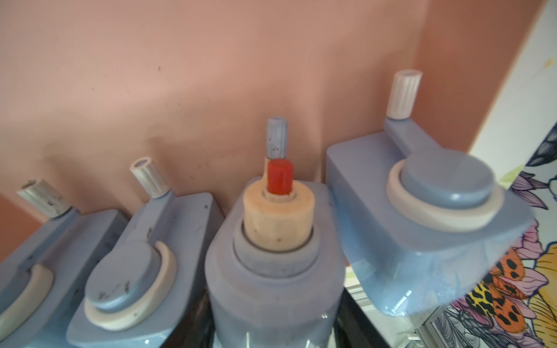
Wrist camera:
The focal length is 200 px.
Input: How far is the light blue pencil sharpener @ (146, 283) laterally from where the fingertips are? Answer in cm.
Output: 5.4 centimetres left, approximately.
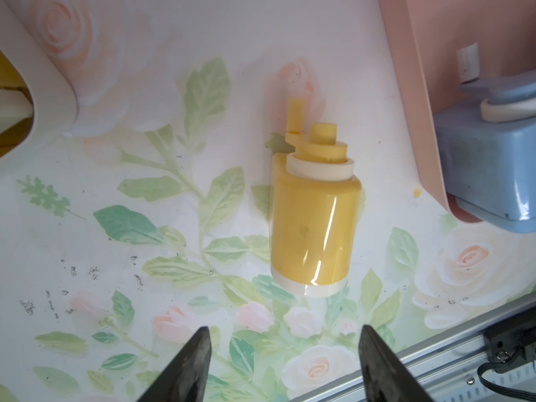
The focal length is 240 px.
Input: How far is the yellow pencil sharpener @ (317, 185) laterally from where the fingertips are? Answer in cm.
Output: 1.5 centimetres right, approximately.
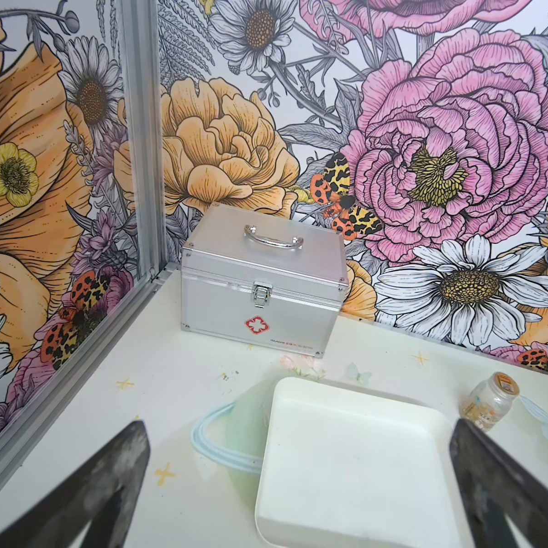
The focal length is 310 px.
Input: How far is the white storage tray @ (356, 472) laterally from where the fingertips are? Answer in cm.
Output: 7.1 centimetres right, approximately.
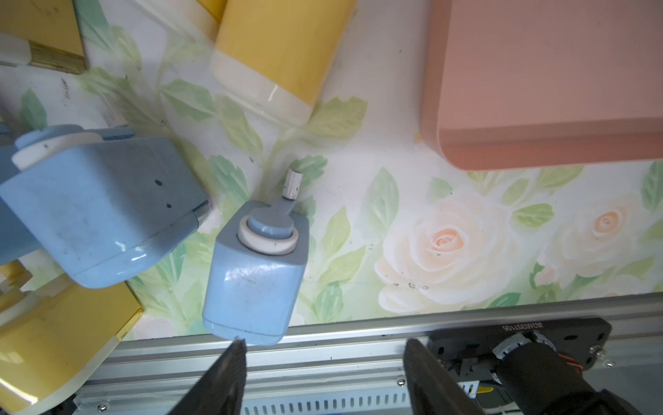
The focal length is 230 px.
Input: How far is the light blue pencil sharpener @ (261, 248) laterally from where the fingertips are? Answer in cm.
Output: 3.6 centimetres left, approximately.
